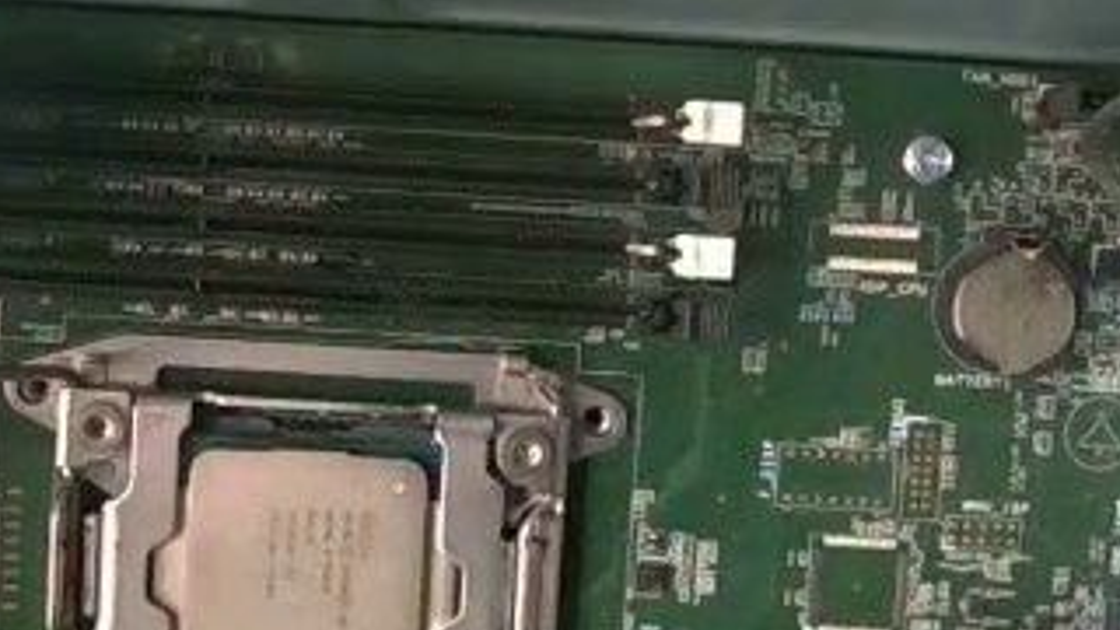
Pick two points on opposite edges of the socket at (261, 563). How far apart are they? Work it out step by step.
Actual size ≈ 8.4 cm
Opposite edges: (54, 549), (557, 583)
Apparent size = √((557 - 54)² + (583 - 549)²) = 504 px
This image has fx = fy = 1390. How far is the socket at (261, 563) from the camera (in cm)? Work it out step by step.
Depth = focal length × actual size / apparent size = 1390 × 8.4 / 504 = 23.2 cm
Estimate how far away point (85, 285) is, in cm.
23.3
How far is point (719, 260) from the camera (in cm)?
21.6
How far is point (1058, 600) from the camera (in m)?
0.236
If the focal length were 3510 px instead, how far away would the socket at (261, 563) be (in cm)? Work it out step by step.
Depth = focal length × actual size / apparent size = 3510 × 8.4 / 504 = 58.5 cm
